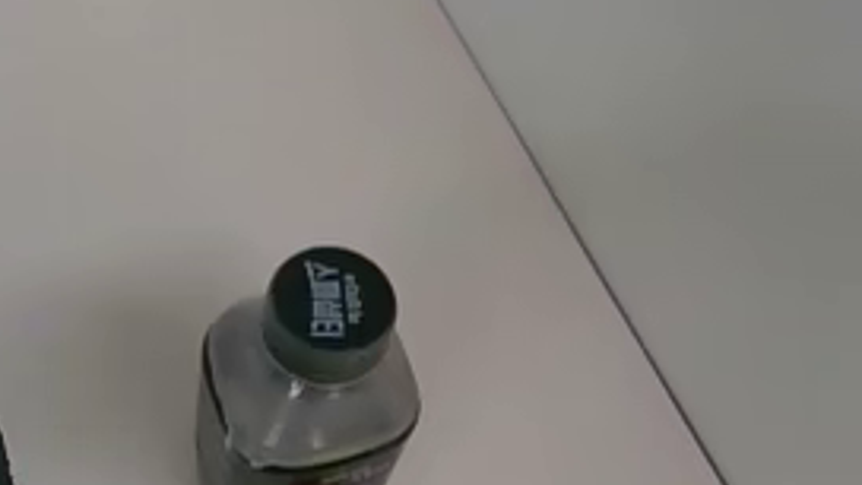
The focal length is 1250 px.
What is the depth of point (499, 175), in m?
0.633
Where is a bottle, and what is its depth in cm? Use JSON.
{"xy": [305, 388], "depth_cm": 38.9}
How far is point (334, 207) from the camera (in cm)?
59.5
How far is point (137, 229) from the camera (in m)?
0.559
